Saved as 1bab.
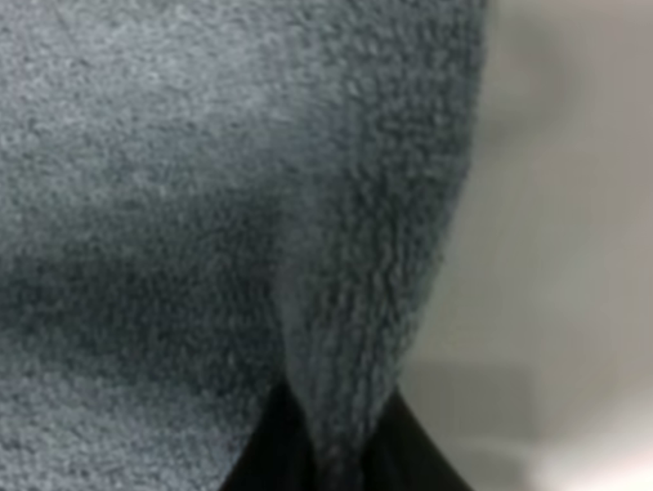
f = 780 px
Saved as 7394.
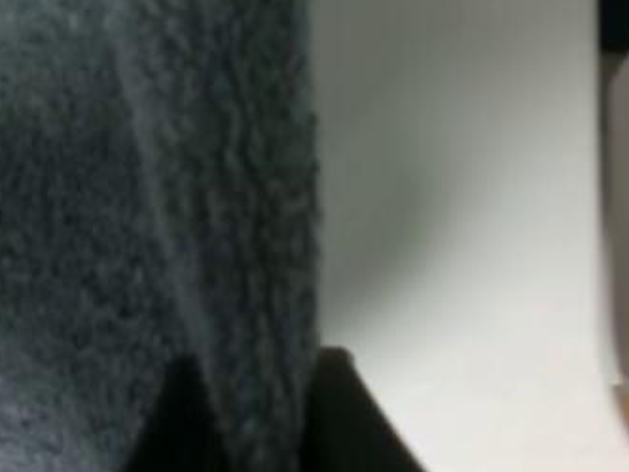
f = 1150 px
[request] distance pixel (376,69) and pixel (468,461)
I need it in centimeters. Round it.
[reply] Around 6 cm
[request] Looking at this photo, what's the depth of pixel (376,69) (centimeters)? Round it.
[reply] Around 17 cm
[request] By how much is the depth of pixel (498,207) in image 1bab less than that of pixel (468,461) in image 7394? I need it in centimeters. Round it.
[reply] 7 cm
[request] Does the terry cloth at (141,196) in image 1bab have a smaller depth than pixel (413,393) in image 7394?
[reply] Yes
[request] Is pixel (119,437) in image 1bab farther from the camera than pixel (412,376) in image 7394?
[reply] No
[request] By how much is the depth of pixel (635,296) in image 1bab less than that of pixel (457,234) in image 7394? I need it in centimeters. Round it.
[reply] 6 cm
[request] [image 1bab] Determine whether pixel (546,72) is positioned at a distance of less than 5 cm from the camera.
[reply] No
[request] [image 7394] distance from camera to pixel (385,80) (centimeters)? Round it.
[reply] Around 17 cm
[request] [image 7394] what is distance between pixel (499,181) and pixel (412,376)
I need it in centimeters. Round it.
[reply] Around 3 cm
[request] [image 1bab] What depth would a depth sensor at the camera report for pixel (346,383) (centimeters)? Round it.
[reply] Around 11 cm
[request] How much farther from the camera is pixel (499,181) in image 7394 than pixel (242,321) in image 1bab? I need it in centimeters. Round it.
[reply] 7 cm
